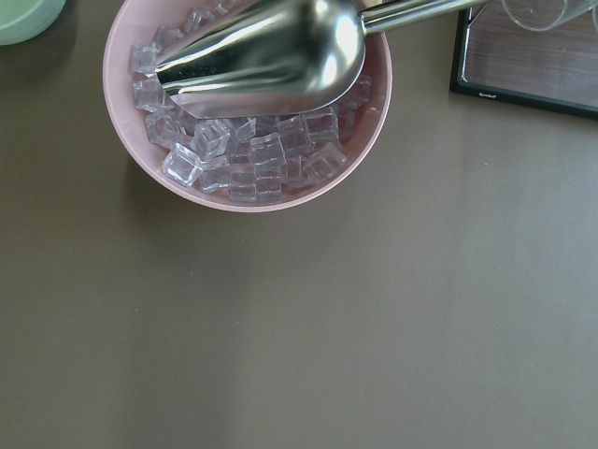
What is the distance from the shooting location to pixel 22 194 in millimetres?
373

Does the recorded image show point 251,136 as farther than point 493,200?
No

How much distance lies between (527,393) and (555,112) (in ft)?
0.859

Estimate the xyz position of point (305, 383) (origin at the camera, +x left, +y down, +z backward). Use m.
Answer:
(-0.004, 0.137, -0.369)

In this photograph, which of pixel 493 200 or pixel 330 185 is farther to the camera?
pixel 493 200

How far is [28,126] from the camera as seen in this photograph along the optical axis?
380mm

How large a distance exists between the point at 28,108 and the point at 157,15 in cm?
15.4

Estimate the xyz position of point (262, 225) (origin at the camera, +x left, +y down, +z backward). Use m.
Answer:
(0.034, 0.002, -0.383)

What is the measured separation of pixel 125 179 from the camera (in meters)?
0.381

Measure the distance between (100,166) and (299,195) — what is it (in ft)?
0.621

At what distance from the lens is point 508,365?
38.2 cm

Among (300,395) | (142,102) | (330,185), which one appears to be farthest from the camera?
(300,395)

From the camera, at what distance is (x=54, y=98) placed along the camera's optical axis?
385mm

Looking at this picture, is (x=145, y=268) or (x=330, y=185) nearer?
(x=330, y=185)

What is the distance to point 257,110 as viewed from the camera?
1.041ft

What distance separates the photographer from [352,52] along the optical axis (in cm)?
29.1

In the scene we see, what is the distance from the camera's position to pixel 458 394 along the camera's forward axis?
0.376m

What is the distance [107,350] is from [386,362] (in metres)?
0.237

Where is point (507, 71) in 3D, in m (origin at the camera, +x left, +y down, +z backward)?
(-0.197, -0.144, -0.409)

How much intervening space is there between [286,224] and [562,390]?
28.7 cm

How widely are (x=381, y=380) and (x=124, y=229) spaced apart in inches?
10.15

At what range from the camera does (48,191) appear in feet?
1.230

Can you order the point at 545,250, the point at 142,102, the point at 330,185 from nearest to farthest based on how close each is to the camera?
the point at 330,185 → the point at 142,102 → the point at 545,250
